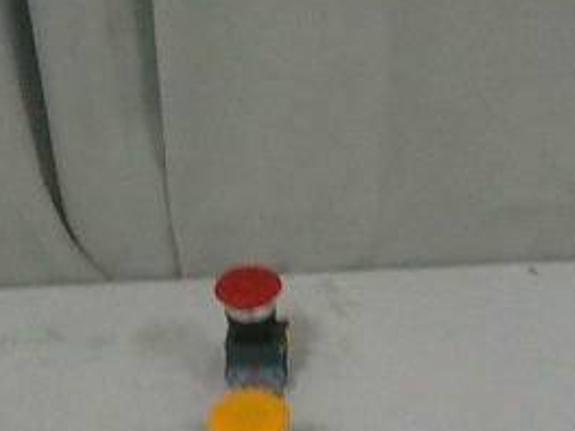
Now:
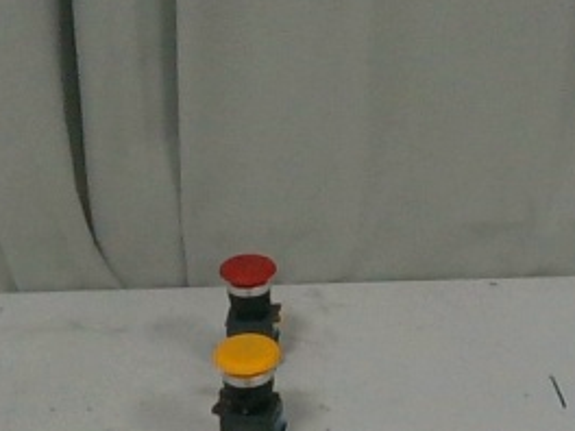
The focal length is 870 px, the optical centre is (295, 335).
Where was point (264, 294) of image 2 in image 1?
[268, 316]
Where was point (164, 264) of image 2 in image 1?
[152, 255]
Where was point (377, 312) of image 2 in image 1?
[400, 312]
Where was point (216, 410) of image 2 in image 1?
out of view
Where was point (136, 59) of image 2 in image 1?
[103, 30]
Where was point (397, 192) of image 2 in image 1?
[423, 174]
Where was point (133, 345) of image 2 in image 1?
[120, 361]
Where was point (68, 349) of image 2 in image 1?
[45, 368]
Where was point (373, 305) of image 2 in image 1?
[395, 303]
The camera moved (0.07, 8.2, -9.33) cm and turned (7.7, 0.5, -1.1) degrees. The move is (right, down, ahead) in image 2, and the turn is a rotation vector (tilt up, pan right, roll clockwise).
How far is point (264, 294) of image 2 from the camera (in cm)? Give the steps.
Match in image 1: (268, 316)
Lens distortion: small
Corrected for the turn = (268, 316) rotated by (-7.7, -0.5, 1.1) degrees = (259, 433)
Disparity in y = 433 - 294 = 139 px
Pixels from centre = 433 - 335 = 98 px
Depth = (focal length × move down - pixels from centre × move ahead) / disparity = (870 × 8.2 - 98 × (-9.33)) / 139 = (7134 - (-914.34)) / 139 = 8048.34 / 139 = 57.9 cm
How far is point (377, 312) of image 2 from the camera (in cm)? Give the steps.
Match in image 1: (400, 312)
Lens distortion: small
Corrected for the turn = (400, 312) rotated by (-7.7, -0.5, 1.1) degrees = (392, 431)
Disparity in y = 431 - 312 = 119 px
Pixels from centre = 431 - 335 = 96 px
Depth = (focal length × move down - pixels from centre × move ahead) / disparity = (870 × 8.2 - 96 × (-9.33)) / 119 = (7134 - (-895.68)) / 119 = 8029.68 / 119 = 67.5 cm
